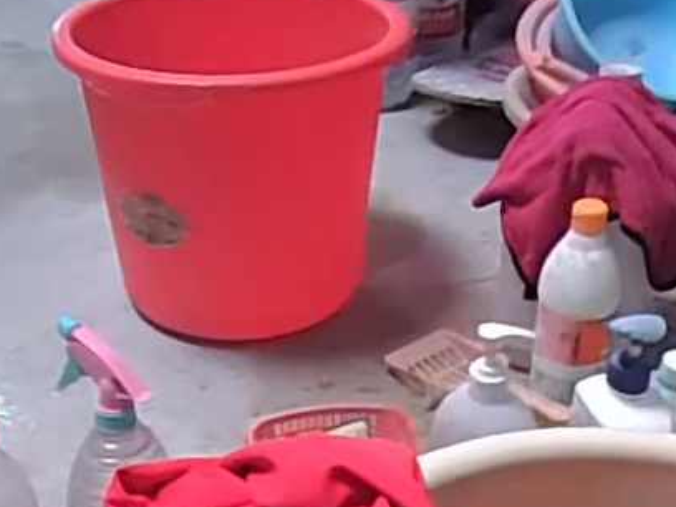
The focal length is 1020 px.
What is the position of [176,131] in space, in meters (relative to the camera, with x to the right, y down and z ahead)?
(-0.141, -0.106, 0.886)

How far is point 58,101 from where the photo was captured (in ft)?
5.110

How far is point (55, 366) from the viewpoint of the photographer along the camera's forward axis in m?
1.003

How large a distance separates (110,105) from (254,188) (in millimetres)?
151

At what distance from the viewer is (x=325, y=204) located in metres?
0.985

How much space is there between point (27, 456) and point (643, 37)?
91.4cm

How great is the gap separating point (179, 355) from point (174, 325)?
0.036 meters

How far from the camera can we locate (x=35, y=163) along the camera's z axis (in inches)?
55.40

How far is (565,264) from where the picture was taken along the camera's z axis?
0.864m

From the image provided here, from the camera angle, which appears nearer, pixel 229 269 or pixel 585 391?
pixel 585 391

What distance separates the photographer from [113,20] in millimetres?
983

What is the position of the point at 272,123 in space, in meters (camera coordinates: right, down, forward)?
(-0.058, -0.114, 0.894)

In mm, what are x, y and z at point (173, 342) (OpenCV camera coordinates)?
(-168, 90, 1030)

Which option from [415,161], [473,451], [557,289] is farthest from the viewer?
[415,161]

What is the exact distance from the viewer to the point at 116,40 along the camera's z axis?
922mm

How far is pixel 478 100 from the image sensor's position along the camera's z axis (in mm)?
1393

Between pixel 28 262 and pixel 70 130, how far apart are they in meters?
0.351

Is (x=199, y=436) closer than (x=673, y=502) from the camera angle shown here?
No

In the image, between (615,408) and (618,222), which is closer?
(615,408)

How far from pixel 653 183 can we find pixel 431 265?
33.3cm

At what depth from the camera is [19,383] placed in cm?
97.8

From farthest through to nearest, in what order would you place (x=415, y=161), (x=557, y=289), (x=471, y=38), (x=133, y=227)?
(x=471, y=38), (x=415, y=161), (x=133, y=227), (x=557, y=289)

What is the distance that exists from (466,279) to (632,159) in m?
0.307
